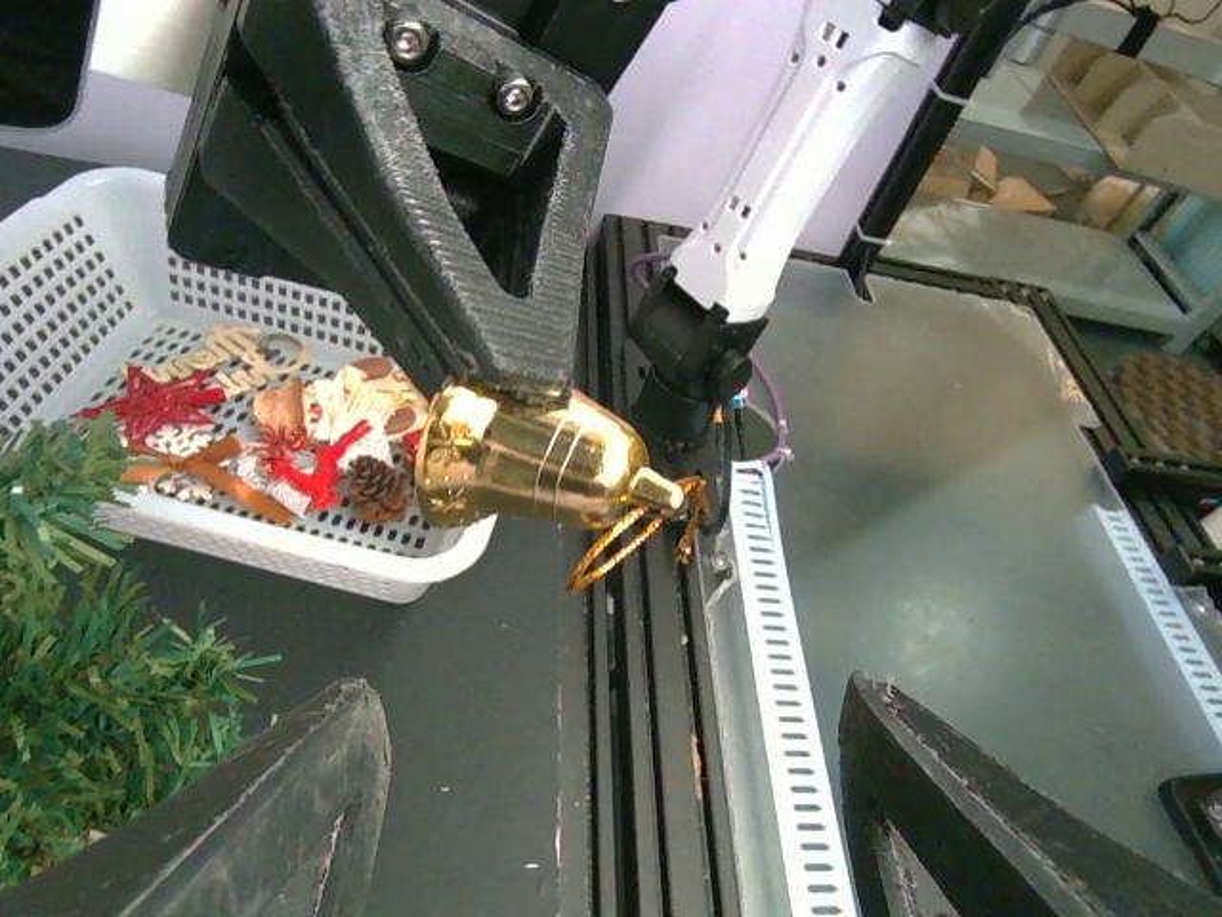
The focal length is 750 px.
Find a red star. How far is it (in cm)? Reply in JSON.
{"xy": [149, 402], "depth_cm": 52.2}
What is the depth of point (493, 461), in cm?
10.7
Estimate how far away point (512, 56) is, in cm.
13.3
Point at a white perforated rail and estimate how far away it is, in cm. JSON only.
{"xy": [812, 849], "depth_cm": 44.1}
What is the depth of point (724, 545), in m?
0.571
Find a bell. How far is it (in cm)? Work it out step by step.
Pixel: (566, 463)
Edges: (417, 455), (648, 458)
Size in the image = √((648 - 417)² + (458 - 455)²) = 231 px
Actual size ≈ 3.4 cm
Distance from the camera = focal length · actual size / size in the image = 750 · 3.4 / 231 = 11.0 cm
